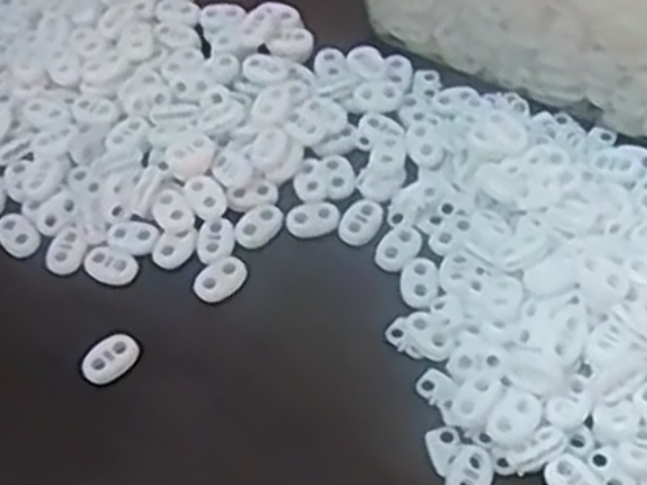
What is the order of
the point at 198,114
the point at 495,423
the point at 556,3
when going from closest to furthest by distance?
the point at 495,423
the point at 556,3
the point at 198,114

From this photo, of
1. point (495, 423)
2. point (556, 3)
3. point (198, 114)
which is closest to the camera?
point (495, 423)

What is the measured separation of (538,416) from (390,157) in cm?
13.4

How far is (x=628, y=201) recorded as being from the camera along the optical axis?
396 mm

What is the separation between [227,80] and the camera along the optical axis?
0.468m

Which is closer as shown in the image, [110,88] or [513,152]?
[513,152]

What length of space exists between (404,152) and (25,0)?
21.5 centimetres

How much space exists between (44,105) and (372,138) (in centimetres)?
15.0

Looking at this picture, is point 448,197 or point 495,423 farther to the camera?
point 448,197

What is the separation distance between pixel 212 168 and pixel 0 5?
0.164 meters

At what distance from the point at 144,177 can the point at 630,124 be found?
21.0cm

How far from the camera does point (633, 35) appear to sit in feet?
1.288

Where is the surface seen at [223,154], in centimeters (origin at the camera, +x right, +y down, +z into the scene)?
(-4.3, -3.8, 44.0)

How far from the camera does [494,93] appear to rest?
1.516 ft

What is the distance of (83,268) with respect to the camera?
421 millimetres

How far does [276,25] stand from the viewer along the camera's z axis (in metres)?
0.482

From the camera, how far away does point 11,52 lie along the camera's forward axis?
488 millimetres

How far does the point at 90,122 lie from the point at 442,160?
0.157m

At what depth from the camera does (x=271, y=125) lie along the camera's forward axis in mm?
445

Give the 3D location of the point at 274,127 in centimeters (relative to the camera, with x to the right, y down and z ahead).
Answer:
(-2.1, -5.0, 44.5)

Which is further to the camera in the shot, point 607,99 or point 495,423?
point 607,99

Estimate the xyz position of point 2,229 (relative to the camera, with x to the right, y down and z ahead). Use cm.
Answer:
(-13.7, -0.6, 43.4)

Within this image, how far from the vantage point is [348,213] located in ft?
1.401
